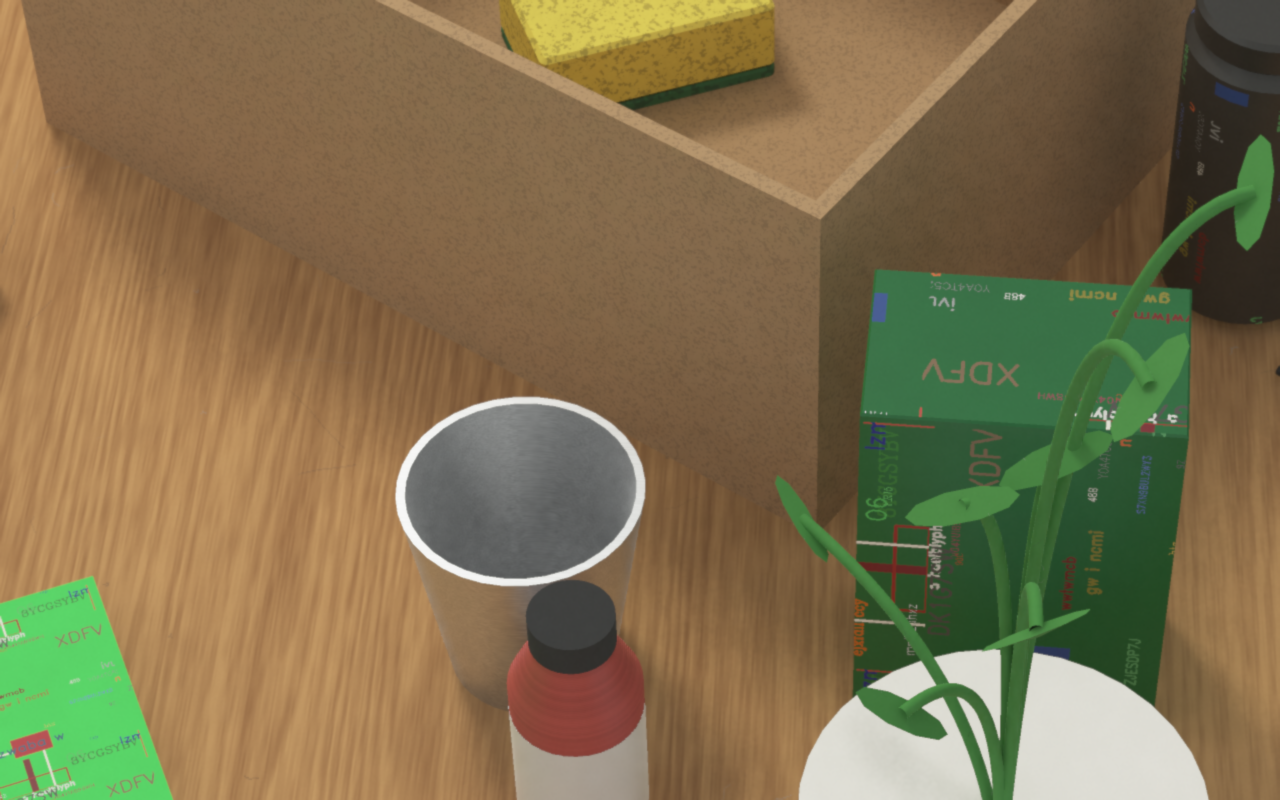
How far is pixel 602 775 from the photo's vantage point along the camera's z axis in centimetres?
122.3

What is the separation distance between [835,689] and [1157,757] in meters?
0.19

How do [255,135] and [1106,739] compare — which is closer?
[1106,739]

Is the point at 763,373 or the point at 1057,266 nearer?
the point at 763,373

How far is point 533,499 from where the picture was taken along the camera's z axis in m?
1.32

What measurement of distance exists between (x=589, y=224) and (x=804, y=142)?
204 mm

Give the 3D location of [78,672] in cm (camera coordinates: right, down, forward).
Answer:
(-20.4, 9.9, 130.6)

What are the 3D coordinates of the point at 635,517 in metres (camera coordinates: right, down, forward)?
(-0.002, 0.041, 1.257)

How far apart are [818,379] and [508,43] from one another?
1.019 ft

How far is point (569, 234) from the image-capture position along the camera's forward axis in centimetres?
134.1

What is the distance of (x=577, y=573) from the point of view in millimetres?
1241

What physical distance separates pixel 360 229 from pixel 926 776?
0.40 meters

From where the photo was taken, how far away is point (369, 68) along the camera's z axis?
135.4 centimetres

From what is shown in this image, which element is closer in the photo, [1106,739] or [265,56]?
[1106,739]

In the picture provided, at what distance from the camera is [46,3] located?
147.1cm

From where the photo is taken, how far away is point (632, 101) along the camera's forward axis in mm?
1519

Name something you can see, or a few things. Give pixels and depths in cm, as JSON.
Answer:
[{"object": "box", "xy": [975, 418], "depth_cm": 117.6}, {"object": "bottle", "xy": [577, 701], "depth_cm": 119.8}]

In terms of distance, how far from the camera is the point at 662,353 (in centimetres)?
135.2
